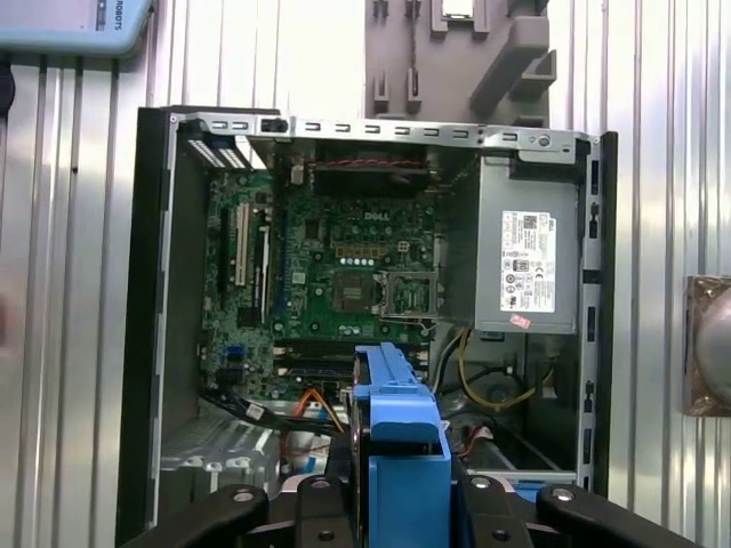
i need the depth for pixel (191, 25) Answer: 51.1cm, roughly.
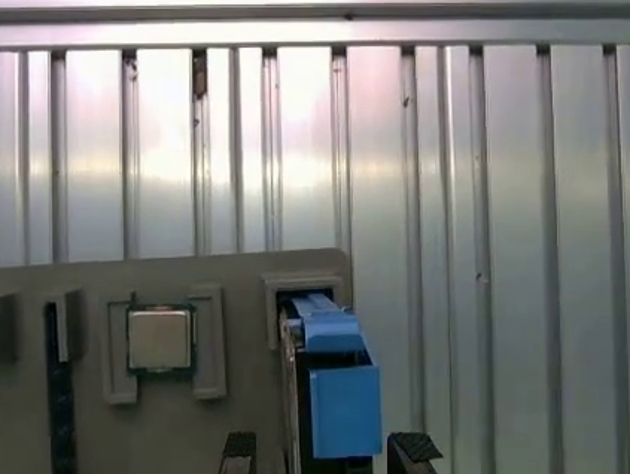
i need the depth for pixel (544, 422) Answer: 34.4cm, roughly.
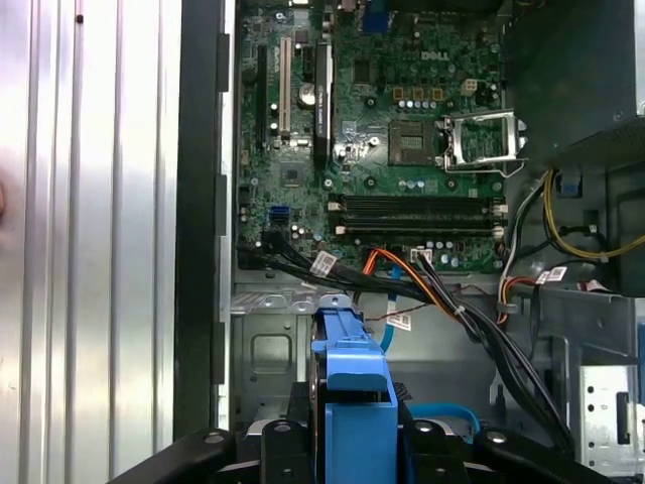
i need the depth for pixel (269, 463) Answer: 9.5cm, roughly.
